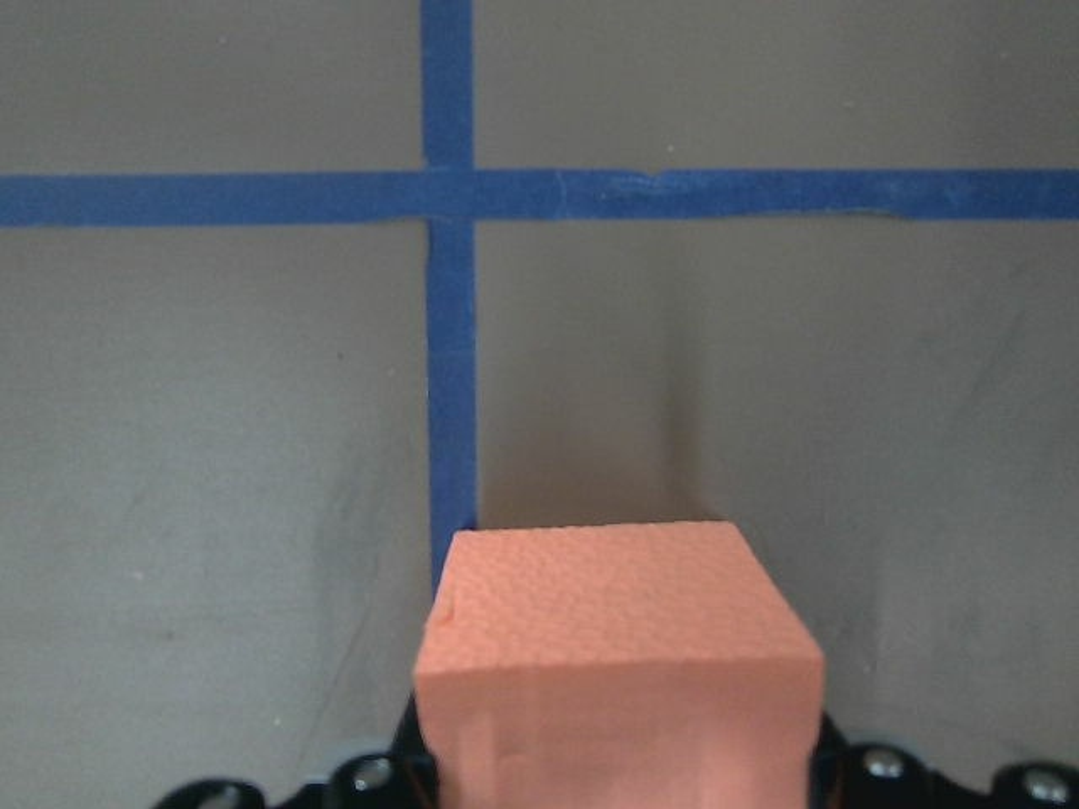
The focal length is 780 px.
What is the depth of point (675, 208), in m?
0.160
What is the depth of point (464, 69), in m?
0.155
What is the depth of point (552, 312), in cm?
16.4
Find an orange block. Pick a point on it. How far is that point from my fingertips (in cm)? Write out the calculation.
Where the fingertips would meet: pixel (600, 686), depth ≈ 16.0 cm
Orange block: pixel (609, 666), depth ≈ 11.4 cm
Forward = object depth - fingertip depth = 11.4 - 16.0 = -4.6 cm
Right of the fingertips ≈ -0.2 cm
Down from the fingertips ≈ -2.0 cm
Total distance = √(forward² + right² + down²) = √((-4.6)² + (-0.2)² + (-2.0)²) = 5.0 cm
